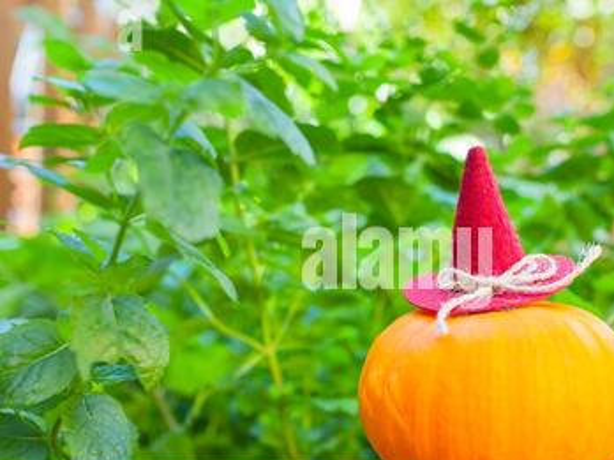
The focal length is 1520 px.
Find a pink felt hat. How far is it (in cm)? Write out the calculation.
Position in the image: (489, 256)
Opposite edges: (477, 147), (494, 309)
Size in pixels = sqrt((494 - 477)**2 + (309 - 147)**2) = 163 px
Actual size ~ 7.0 cm
Distance = focal length * actual size / size in pixels = 1520 * 7.0 / 163 = 65.3 cm
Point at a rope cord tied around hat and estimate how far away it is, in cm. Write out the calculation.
Position in the image: (507, 281)
Opposite edges: (438, 311), (600, 254)
Size in pixels = sqrt((600 - 438)**2 + (311 - 254)**2) = 172 px
Actual size ~ 7.4 cm
Distance = focal length * actual size / size in pixels = 1520 * 7.4 / 172 = 65.4 cm
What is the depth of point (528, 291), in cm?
64.5
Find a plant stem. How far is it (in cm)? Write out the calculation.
Position in the image: (262, 311)
Opposite edges: (226, 124), (293, 459)
Size in pixels = sqrt((293 - 226)**2 + (459 - 124)**2) = 342 px
Actual size ~ 19.4 cm
Distance = focal length * actual size / size in pixels = 1520 * 19.4 / 342 = 86.2 cm
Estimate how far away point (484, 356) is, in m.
0.621
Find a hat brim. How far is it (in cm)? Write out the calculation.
Position in the image: (493, 304)
Opposite edges: (408, 300), (567, 284)
Size in pixels = sqrt((567 - 408)**2 + (300 - 284)**2) = 160 px
Actual size ~ 7.0 cm
Distance = focal length * actual size / size in pixels = 1520 * 7.0 / 160 = 66.5 cm
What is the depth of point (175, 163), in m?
0.567
